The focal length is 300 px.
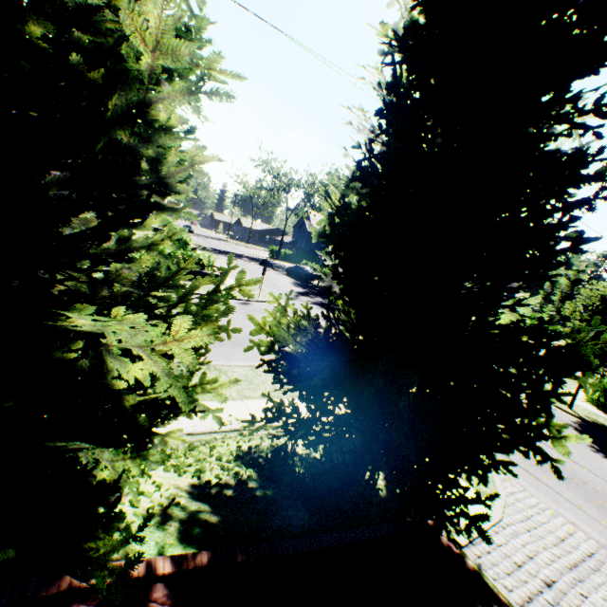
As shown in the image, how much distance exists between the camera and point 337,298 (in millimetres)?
5605

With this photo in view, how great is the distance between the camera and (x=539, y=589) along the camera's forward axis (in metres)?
4.85

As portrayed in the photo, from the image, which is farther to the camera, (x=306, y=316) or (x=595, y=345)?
(x=306, y=316)

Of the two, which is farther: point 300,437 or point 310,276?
point 310,276

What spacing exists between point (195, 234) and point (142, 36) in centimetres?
7027

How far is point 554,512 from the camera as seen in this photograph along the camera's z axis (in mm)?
6777

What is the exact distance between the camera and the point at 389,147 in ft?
12.5

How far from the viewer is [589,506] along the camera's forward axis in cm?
734

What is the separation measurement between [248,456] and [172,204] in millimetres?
4812

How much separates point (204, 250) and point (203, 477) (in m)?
37.2

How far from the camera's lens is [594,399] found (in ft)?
52.5

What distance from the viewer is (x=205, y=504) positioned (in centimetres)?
423

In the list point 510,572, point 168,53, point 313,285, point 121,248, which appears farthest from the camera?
point 313,285

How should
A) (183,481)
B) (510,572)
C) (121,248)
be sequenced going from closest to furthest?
(121,248), (183,481), (510,572)

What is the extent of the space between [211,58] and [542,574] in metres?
8.59

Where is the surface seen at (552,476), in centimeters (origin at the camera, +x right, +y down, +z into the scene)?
(676, 470, 824)

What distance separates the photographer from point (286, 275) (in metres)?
37.2

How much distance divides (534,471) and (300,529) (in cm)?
751

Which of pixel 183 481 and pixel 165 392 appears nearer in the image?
pixel 165 392

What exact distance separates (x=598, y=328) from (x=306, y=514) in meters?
4.74

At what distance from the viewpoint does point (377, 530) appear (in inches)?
187

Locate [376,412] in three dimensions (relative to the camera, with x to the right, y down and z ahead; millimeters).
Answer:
(1061, 1588, 4438)

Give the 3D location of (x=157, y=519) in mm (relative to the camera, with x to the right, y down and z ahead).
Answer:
(-1758, 2605, 3664)
